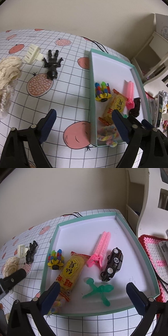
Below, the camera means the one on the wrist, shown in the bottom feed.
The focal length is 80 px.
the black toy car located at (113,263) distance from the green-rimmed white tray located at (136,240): 9.4 centimeters.
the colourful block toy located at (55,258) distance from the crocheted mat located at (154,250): 27.6 centimeters.
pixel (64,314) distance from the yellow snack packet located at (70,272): 8.2 centimeters.
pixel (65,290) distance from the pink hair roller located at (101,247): 11.8 centimeters.
